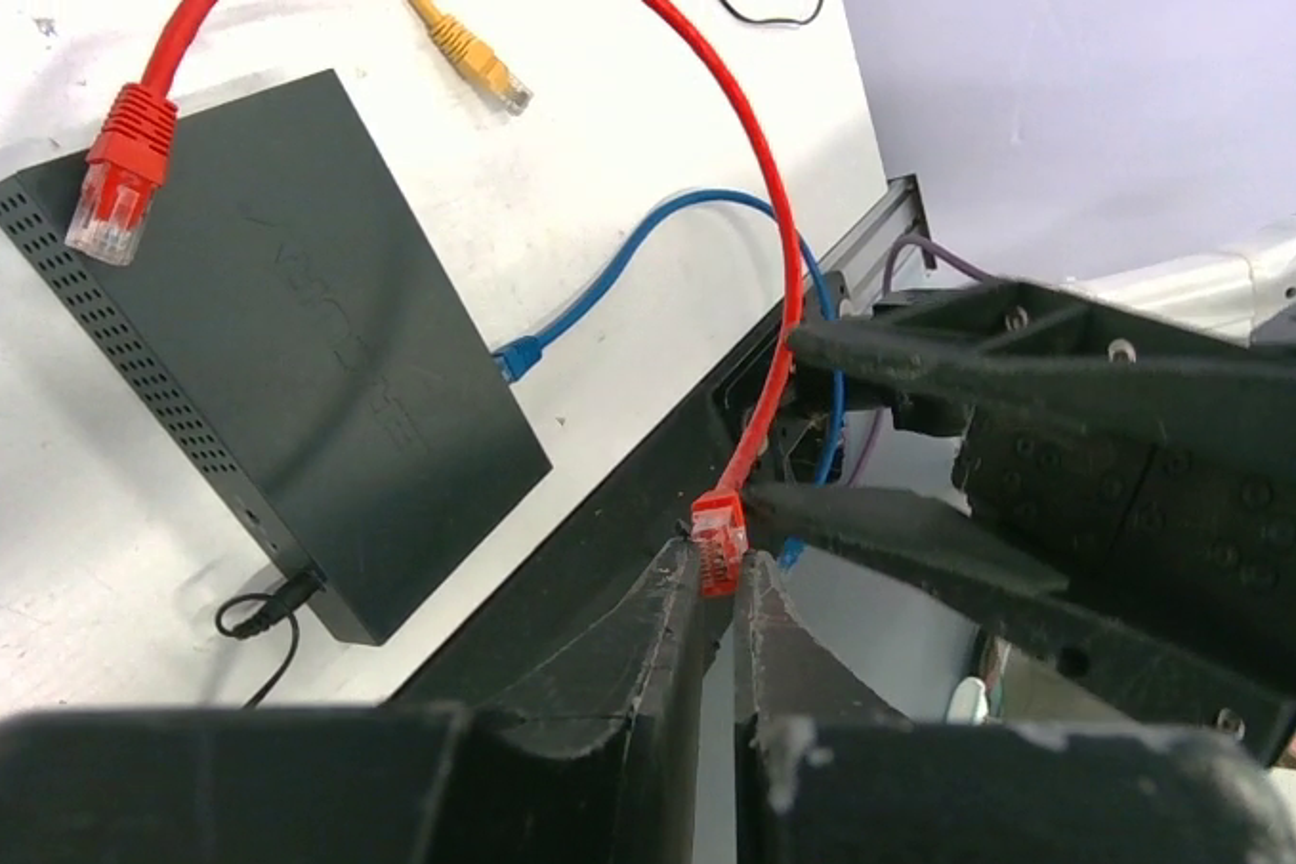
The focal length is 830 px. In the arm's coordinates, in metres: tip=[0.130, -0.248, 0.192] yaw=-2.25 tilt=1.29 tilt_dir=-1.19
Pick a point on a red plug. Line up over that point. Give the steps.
Red plug: pixel (718, 534)
Going straight down, the gripper lands at: (193, 554)
Offset right in the picture ≈ 0.001 m
Offset up in the picture ≈ 0.005 m
Picture right, in the arm's axes = (cos(yaw), sin(yaw)) = (cos(-2.25), sin(-2.25)) = (-0.628, -0.778)
Picture up, in the arm's axes = (-sin(yaw), cos(yaw)) = (0.778, -0.628)
Move = offset right × picture right + offset up × picture up = 0.001 × (-0.628, -0.778) + 0.005 × (0.778, -0.628) = (0.003, -0.004) m
Goal = tip + move = (0.130, -0.248) + (0.003, -0.004) = (0.133, -0.252) m
Length of the move = √(0.003² + (-0.004)²) = 0.005 m
Lined up before moving (within 0.02 m)? 0.005 < 0.02, so yes
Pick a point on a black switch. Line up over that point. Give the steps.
Black switch: pixel (270, 325)
Going straight down, the gripper lands at: (193, 554)
Offset right in the picture ≈ 0.004 m
Offset up in the picture ≈ 0.067 m
Picture right, in the arm's axes = (cos(yaw), sin(yaw)) = (cos(-2.25), sin(-2.25)) = (-0.628, -0.778)
Picture up, in the arm's axes = (-sin(yaw), cos(yaw)) = (0.778, -0.628)
Move = offset right × picture right + offset up × picture up = 0.004 × (-0.628, -0.778) + 0.067 × (0.778, -0.628) = (0.050, -0.045) m
Goal = tip + move = (0.130, -0.248) + (0.050, -0.045) = (0.180, -0.293) m
Length of the move = √(0.050² + (-0.045)²) = 0.067 m
Lined up before moving (within 0.02 m)? 0.067 ≥ 0.02, so no
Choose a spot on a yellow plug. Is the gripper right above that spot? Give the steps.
Yellow plug: pixel (470, 54)
Going straight down, the gripper lands at: (193, 554)
Offset right in the picture ≈ 0.079 m
Offset up in the picture ≈ 0.197 m
Picture right, in the arm's axes = (cos(yaw), sin(yaw)) = (cos(-2.25), sin(-2.25)) = (-0.628, -0.778)
Picture up, in the arm's axes = (-sin(yaw), cos(yaw)) = (0.778, -0.628)
Move = offset right × picture right + offset up × picture up = 0.079 × (-0.628, -0.778) + 0.197 × (0.778, -0.628) = (0.104, -0.185) m
Goal = tip + move = (0.130, -0.248) + (0.104, -0.185) = (0.234, -0.433) m
Length of the move = √(0.104² + (-0.185)²) = 0.212 m
Lined up (within 0.02 m)? 0.212 ≥ 0.02, so no
